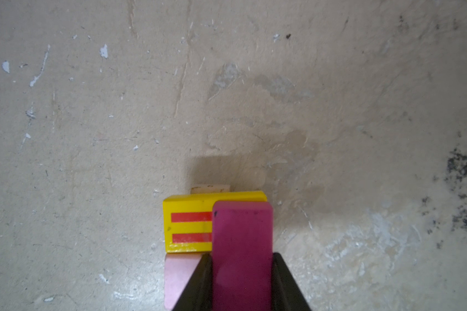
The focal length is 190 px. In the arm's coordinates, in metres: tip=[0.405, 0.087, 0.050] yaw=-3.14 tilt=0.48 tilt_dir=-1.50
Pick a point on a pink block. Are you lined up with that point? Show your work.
Pink block: pixel (242, 220)
Where the gripper would land: (237, 265)
Error right in the image ≈ 0.002 m
Error up in the image ≈ 0.024 m
Image right, in the arm's axes = (cos(yaw), sin(yaw)) = (cos(-3.14), sin(-3.14)) = (-1.000, -0.002)
Image up, in the arm's axes = (-sin(yaw), cos(yaw)) = (0.002, -1.000)
Move = error right × image right + error up × image up = 0.002 × (-1.000, -0.002) + 0.024 × (0.002, -1.000) = (-0.002, -0.024) m
New position = tip + move = (0.405, 0.087) + (-0.002, -0.024) = (0.403, 0.063) m
Distance to move = √((-0.002)² + (-0.024)²) = 0.024 m
Lined up (within 0.02 m)? 0.024 ≥ 0.02, so no
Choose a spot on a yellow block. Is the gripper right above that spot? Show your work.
Yellow block: pixel (187, 211)
Where the gripper would land: (237, 265)
Error right in the image ≈ -0.028 m
Error up in the image ≈ 0.023 m
Image right, in the arm's axes = (cos(yaw), sin(yaw)) = (cos(-3.14), sin(-3.14)) = (-1.000, -0.002)
Image up, in the arm's axes = (-sin(yaw), cos(yaw)) = (0.002, -1.000)
Move = error right × image right + error up × image up = -0.028 × (-1.000, -0.002) + 0.023 × (0.002, -1.000) = (0.028, -0.023) m
New position = tip + move = (0.405, 0.087) + (0.028, -0.023) = (0.433, 0.064) m
Distance to move = √(0.028² + (-0.023)²) = 0.036 m
Lined up (within 0.02 m)? 0.036 ≥ 0.02, so no
